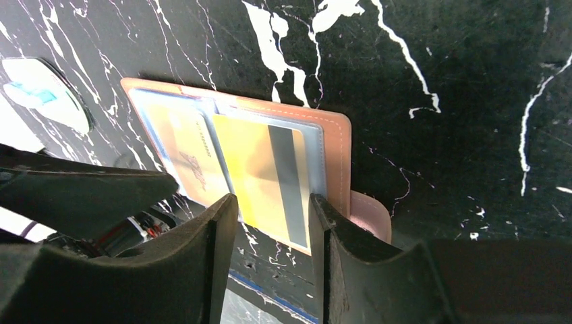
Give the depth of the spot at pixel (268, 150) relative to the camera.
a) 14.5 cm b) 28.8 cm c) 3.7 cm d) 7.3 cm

a

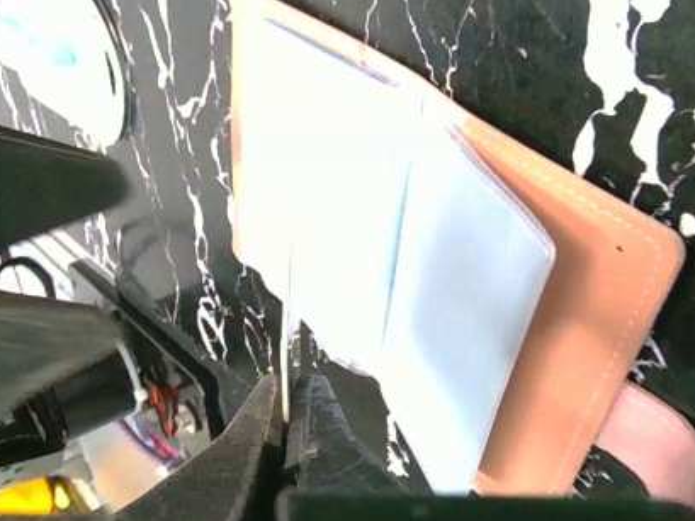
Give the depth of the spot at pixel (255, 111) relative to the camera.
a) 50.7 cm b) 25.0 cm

b

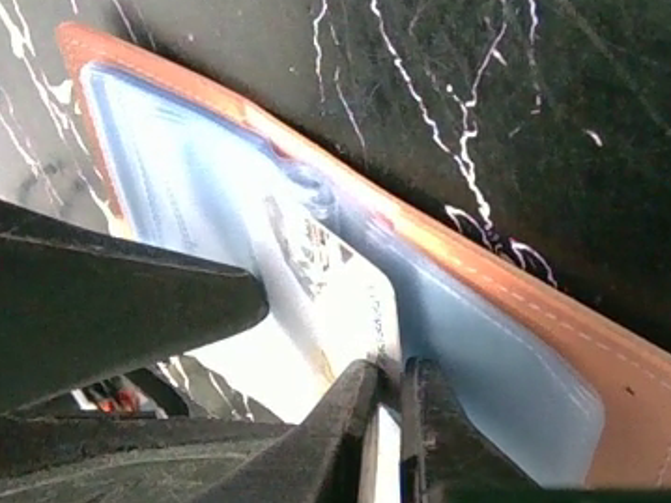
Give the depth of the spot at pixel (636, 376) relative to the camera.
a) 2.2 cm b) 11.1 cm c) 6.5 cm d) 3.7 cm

b

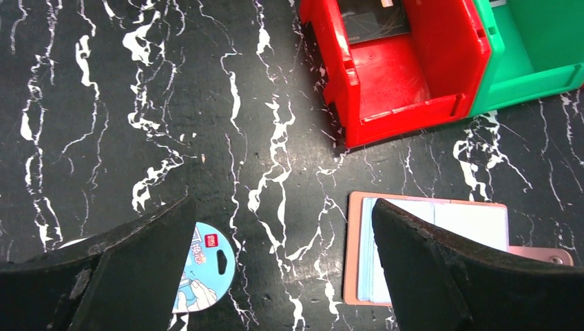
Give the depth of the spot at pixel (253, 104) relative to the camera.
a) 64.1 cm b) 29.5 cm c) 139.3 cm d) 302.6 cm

b

